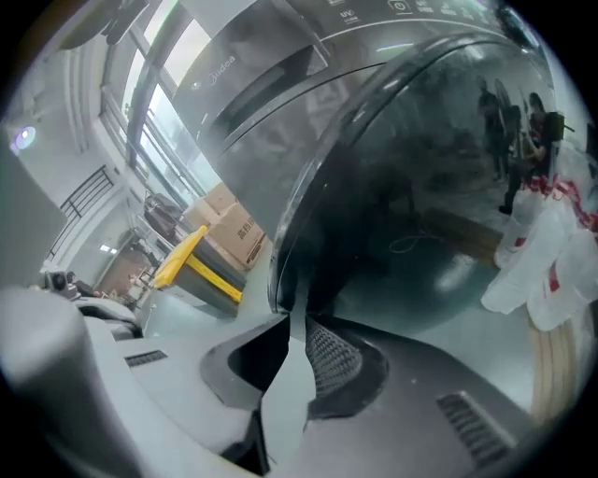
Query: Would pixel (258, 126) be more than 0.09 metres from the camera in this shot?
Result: yes
